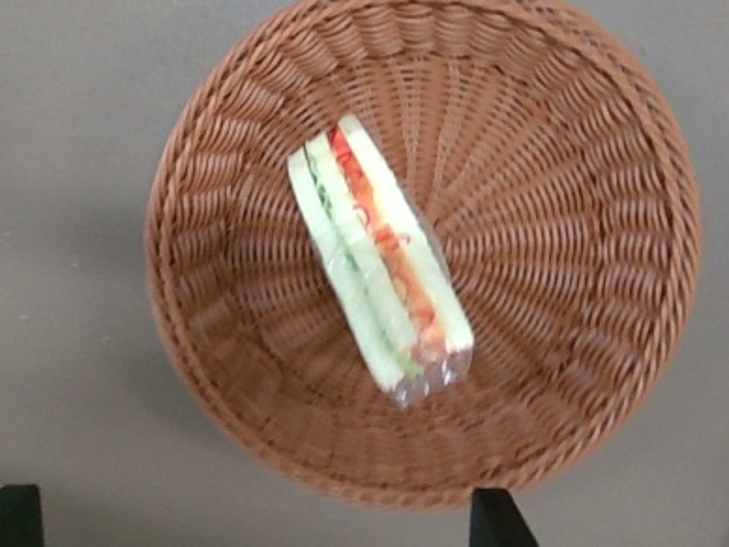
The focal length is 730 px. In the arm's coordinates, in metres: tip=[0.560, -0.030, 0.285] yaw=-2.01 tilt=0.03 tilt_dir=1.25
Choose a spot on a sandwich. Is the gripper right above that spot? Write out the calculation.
Sandwich: at (379, 261)
Spot straight below the gripper: (308, 275)
Offset right in the picture ≈ 0.037 m
Offset up in the picture ≈ 0.022 m
Picture right, in the arm's axes = (cos(yaw), sin(yaw)) = (cos(-2.01), sin(-2.01)) = (-0.425, -0.905)
Picture up, in the arm's axes = (-sin(yaw), cos(yaw)) = (0.905, -0.425)
Move = offset right × picture right + offset up × picture up = 0.037 × (-0.425, -0.905) + 0.022 × (0.905, -0.425) = (0.004, -0.043) m
Goal = tip + move = (0.560, -0.030) + (0.004, -0.043) = (0.564, -0.073) m
Distance to move = √(0.004² + (-0.043)²) = 0.043 m
Lined up (within 0.02 m)? 0.043 ≥ 0.02, so no
